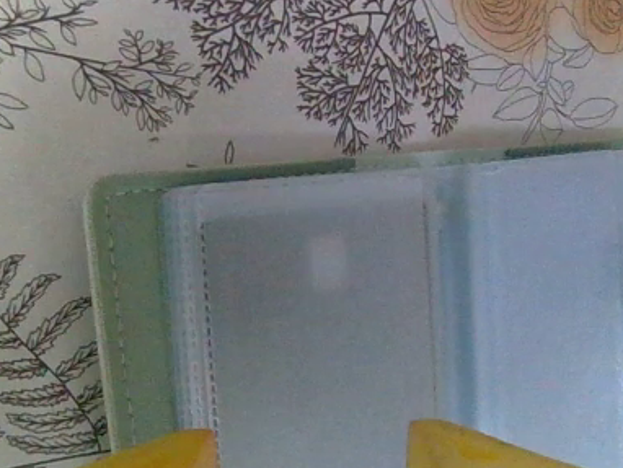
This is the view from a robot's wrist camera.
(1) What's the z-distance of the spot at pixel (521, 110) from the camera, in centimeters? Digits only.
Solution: 16.8
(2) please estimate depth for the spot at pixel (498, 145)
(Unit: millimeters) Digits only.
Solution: 164
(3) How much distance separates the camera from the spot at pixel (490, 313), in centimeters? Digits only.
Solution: 15.5
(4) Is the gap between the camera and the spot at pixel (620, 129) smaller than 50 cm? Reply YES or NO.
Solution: YES.
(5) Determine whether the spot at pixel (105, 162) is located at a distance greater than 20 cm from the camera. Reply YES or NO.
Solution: NO.
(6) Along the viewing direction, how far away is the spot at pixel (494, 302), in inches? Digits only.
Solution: 6.1
